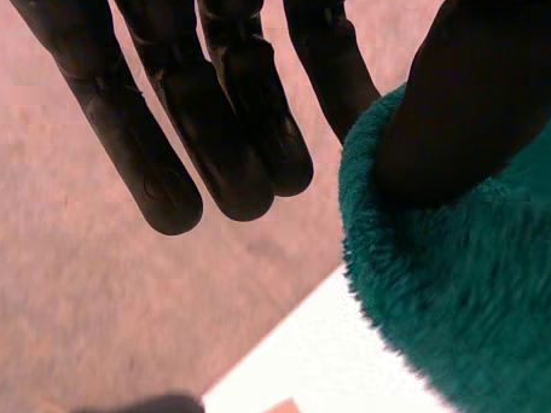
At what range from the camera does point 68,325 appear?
60.7 centimetres

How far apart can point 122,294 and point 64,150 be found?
19.8 centimetres

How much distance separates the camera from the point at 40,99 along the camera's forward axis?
0.609m

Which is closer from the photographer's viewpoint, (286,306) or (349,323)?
(349,323)

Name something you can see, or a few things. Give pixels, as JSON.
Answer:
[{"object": "cloth", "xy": [492, 306]}]

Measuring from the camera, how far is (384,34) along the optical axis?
31.21 inches

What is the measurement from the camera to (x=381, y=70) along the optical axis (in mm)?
787

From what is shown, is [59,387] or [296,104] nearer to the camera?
[59,387]

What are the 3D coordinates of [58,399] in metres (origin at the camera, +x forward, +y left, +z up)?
(0.598, 0.272, -0.243)

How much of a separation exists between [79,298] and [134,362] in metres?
0.112

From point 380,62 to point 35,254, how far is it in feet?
1.929

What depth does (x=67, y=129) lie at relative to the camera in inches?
24.35

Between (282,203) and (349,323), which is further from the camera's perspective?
(282,203)

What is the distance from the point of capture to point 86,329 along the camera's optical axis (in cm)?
61.3

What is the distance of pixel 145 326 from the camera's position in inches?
25.15

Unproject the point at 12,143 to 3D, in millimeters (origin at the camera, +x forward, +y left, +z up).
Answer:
(596, 321, 77)

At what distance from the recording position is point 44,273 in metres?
0.600

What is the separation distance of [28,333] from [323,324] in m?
0.365
